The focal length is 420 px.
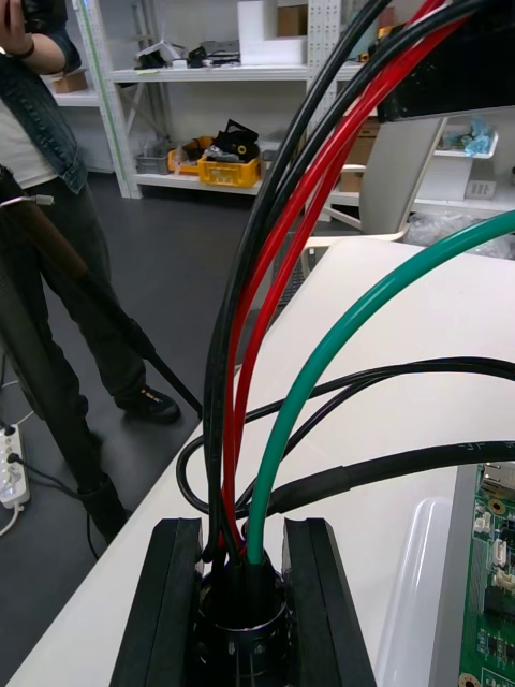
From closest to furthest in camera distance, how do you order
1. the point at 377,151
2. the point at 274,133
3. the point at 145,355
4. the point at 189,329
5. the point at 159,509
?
the point at 159,509 → the point at 145,355 → the point at 377,151 → the point at 189,329 → the point at 274,133

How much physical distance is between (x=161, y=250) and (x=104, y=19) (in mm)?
1582

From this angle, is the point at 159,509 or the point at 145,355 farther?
the point at 145,355

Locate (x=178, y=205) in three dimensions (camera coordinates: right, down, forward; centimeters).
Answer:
(-53.3, -96.7, 297.6)

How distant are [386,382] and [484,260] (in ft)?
1.265

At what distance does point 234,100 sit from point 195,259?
127.6 centimetres

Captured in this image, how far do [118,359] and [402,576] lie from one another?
1.070m

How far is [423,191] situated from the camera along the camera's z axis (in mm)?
2323

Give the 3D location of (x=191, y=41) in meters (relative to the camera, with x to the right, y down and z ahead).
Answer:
(-0.400, -1.931, 2.671)

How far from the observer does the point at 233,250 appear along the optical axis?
7.745ft

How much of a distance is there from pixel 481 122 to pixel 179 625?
263.6cm

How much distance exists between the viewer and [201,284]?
2084 mm

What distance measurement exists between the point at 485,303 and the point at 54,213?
0.885 m

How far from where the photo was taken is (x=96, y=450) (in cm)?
129.6

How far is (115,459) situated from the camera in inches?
49.61

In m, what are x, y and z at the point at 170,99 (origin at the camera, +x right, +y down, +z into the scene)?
(-0.600, -1.741, 2.992)

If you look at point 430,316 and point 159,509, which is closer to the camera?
point 159,509

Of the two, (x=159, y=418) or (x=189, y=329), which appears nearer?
(x=159, y=418)

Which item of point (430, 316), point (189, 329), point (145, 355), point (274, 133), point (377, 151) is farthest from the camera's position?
point (274, 133)

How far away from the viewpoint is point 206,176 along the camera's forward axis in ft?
9.186

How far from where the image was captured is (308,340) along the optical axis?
0.623 metres

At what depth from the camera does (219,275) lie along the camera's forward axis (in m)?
2.151

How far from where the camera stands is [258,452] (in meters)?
0.472
